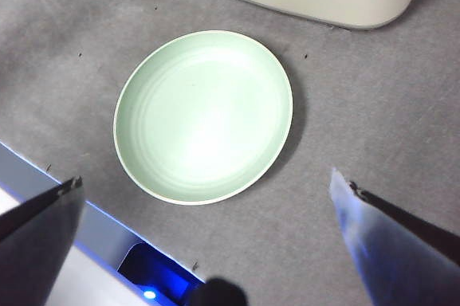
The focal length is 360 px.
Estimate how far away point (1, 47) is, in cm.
54.2
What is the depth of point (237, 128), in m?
0.378
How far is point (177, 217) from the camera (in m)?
0.369
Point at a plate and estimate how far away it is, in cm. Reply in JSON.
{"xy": [203, 117], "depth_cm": 39.5}
